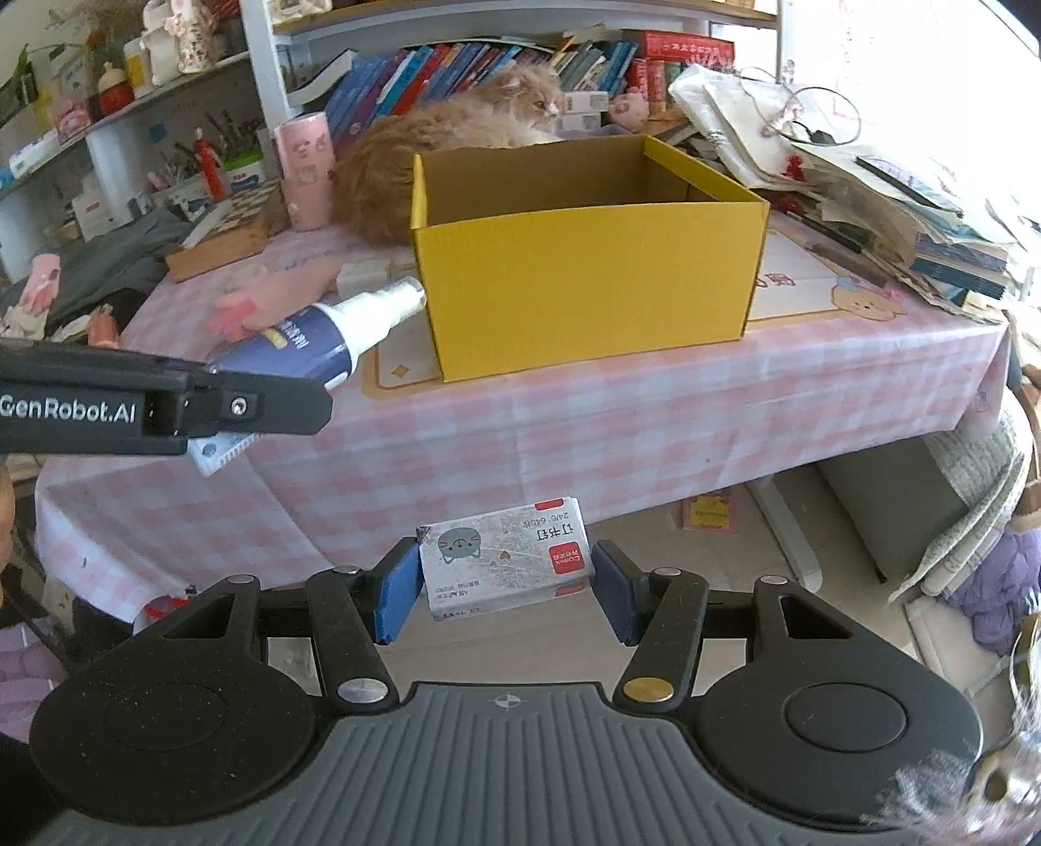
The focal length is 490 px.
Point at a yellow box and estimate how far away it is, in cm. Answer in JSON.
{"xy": [591, 248], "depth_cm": 28.5}
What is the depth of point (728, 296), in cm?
32.5
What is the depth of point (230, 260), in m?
0.57
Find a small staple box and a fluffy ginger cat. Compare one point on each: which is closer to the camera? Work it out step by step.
Small staple box: pixel (529, 553), depth: about 13.7 cm
Fluffy ginger cat: pixel (511, 110), depth: about 59.3 cm
Compare the depths: 13.7 < 59.3
Answer: small staple box
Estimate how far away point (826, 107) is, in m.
0.60
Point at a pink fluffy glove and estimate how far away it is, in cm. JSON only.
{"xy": [258, 298], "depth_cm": 41.9}
